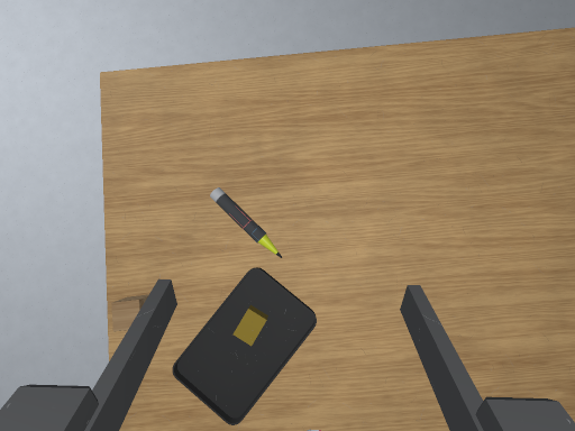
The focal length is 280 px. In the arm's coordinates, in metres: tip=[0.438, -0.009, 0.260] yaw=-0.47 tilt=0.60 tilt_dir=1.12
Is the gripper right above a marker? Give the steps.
Marker: pixel (243, 219)
Going straight down, the gripper lands at: (293, 250)
Offset right in the image ~ -0.068 m
Offset up in the image ~ 0.042 m
Image right, in the arm's axes = (cos(yaw), sin(yaw)) = (cos(-0.47), sin(-0.47)) = (0.892, -0.453)
Image up, in the arm's axes = (-sin(yaw), cos(yaw)) = (0.453, 0.892)
Move = offset right * image right + offset up * image up = -0.068 * (0.892, -0.453) + 0.042 * (0.453, 0.892) = (-0.042, 0.068) m
Goal = tip + move = (0.438, -0.009) + (-0.042, 0.068) = (0.396, 0.059) m
Distance to move = sqrt((-0.042)**2 + 0.068**2) = 0.080 m
Lined up (within 0.02 m)? 0.080 >= 0.02, so no
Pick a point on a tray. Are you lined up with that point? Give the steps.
Tray: pixel (239, 365)
Going straight down, the gripper lands at: (293, 250)
Offset right in the image ~ -0.069 m
Offset up in the image ~ -0.155 m
Image right, in the arm's axes = (cos(yaw), sin(yaw)) = (cos(-0.47), sin(-0.47)) = (0.892, -0.453)
Image up, in the arm's axes = (-sin(yaw), cos(yaw)) = (0.453, 0.892)
Move = offset right * image right + offset up * image up = -0.069 * (0.892, -0.453) + (-0.155) * (0.453, 0.892) = (-0.132, -0.107) m
Goal = tip + move = (0.438, -0.009) + (-0.132, -0.107) = (0.306, -0.116) m
Distance to move = sqrt((-0.132)**2 + (-0.107)**2) = 0.170 m
Lined up (within 0.02 m)? 0.170 >= 0.02, so no
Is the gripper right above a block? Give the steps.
Block: pixel (251, 326)
Going straight down, the gripper lands at: (293, 250)
Offset right in the image ~ -0.053 m
Offset up in the image ~ -0.096 m
Image right, in the arm's axes = (cos(yaw), sin(yaw)) = (cos(-0.47), sin(-0.47)) = (0.892, -0.453)
Image up, in the arm's axes = (-sin(yaw), cos(yaw)) = (0.453, 0.892)
Move = offset right * image right + offset up * image up = -0.053 * (0.892, -0.453) + (-0.096) * (0.453, 0.892) = (-0.091, -0.062) m
Goal = tip + move = (0.438, -0.009) + (-0.091, -0.062) = (0.347, -0.071) m
Distance to move = sqrt((-0.091)**2 + (-0.062)**2) = 0.110 m
Lined up (within 0.02 m)? 0.110 >= 0.02, so no
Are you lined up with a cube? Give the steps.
Cube: pixel (126, 311)
Going straight down, the gripper lands at: (293, 250)
Offset right in the image ~ -0.210 m
Offset up in the image ~ -0.080 m
Image right, in the arm's axes = (cos(yaw), sin(yaw)) = (cos(-0.47), sin(-0.47)) = (0.892, -0.453)
Image up, in the arm's axes = (-sin(yaw), cos(yaw)) = (0.453, 0.892)
Move = offset right * image right + offset up * image up = -0.210 * (0.892, -0.453) + (-0.080) * (0.453, 0.892) = (-0.224, 0.024) m
Goal = tip + move = (0.438, -0.009) + (-0.224, 0.024) = (0.214, 0.015) m
Distance to move = sqrt((-0.224)**2 + 0.024**2) = 0.225 m
Lined up (within 0.02 m)? 0.225 >= 0.02, so no
